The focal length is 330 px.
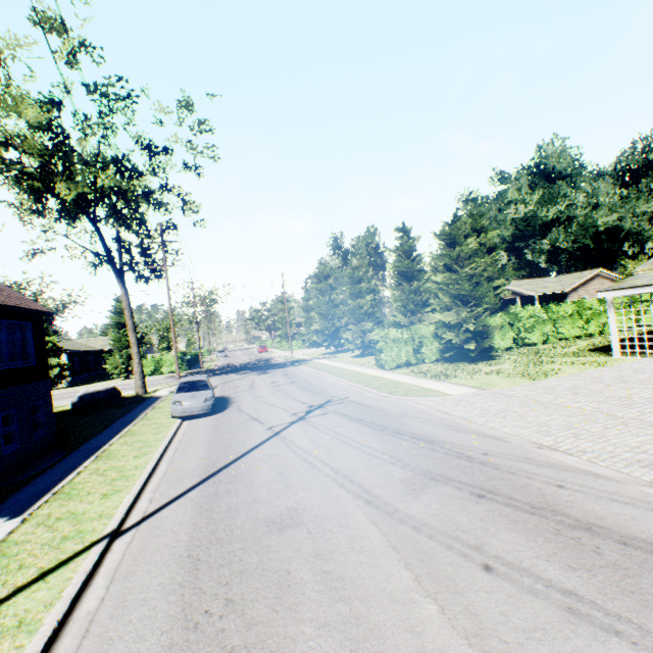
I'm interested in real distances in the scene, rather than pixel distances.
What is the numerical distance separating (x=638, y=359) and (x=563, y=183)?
68.0 meters

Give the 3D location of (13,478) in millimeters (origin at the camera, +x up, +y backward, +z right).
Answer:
(-5968, -12859, -12317)

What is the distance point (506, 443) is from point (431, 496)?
10.3 ft

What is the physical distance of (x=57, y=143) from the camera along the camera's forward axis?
20.6 metres

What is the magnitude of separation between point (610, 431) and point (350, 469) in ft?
20.9

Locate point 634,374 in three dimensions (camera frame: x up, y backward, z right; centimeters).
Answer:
(-196, -1320, 1244)

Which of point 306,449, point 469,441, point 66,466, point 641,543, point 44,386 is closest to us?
point 641,543

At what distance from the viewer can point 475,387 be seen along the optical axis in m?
14.0

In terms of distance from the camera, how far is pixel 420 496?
611 centimetres

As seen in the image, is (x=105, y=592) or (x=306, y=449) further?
(x=306, y=449)

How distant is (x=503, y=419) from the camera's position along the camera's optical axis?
378 inches

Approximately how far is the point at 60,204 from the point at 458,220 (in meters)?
29.8

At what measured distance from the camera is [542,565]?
4.14 m

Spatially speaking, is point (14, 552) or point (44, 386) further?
point (44, 386)

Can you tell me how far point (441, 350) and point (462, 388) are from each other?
9447 millimetres

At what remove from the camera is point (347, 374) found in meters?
22.0

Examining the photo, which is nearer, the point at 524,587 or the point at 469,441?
the point at 524,587

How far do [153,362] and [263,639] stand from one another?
141 ft

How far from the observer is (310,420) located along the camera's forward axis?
39.9ft

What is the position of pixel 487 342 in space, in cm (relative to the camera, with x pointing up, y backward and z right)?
(-98, -2033, 1001)

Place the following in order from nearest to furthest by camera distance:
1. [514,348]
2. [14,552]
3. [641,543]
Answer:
[641,543]
[14,552]
[514,348]

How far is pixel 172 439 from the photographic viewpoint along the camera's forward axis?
12.1 meters

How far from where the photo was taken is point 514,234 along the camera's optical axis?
65500mm
